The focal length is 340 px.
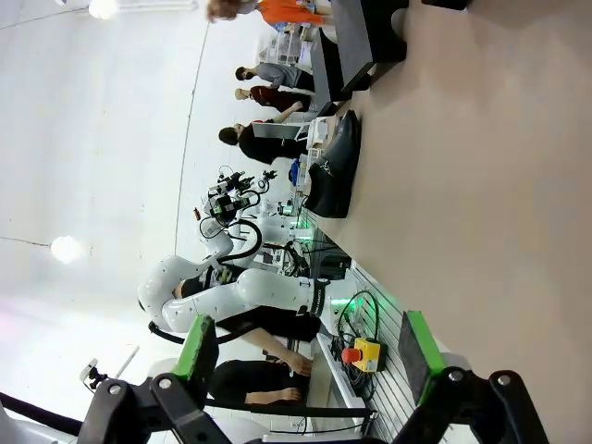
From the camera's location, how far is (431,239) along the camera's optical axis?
15.31 inches

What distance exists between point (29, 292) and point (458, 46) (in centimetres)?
588.4

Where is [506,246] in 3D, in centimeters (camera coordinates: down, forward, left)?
(1.5, 24.8, -17.9)

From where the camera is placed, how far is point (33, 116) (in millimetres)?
3761

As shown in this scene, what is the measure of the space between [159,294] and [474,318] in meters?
0.99

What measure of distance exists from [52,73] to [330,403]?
218.49 inches

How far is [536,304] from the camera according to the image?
0.658 ft

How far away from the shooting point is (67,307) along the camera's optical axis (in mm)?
4028

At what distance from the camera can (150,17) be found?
3.98 metres

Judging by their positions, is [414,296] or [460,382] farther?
[414,296]

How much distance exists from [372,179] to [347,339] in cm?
57.1

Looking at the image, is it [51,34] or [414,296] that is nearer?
[414,296]

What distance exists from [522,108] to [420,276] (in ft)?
0.79

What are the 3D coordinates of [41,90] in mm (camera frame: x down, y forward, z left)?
(-2114, 3724, 3899)

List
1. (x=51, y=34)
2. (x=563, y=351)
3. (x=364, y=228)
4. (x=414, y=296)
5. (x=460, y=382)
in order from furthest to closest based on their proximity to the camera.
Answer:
(x=51, y=34) > (x=364, y=228) > (x=414, y=296) > (x=563, y=351) > (x=460, y=382)

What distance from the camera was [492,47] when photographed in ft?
0.88

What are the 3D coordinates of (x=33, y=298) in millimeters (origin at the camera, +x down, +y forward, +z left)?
(1062, 3926, 4024)

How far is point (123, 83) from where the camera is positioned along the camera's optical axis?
4.12 m

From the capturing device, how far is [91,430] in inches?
2.58

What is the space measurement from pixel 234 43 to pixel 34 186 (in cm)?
376.1

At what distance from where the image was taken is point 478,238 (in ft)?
0.95

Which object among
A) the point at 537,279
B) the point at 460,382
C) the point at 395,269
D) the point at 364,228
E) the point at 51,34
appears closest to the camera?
the point at 460,382
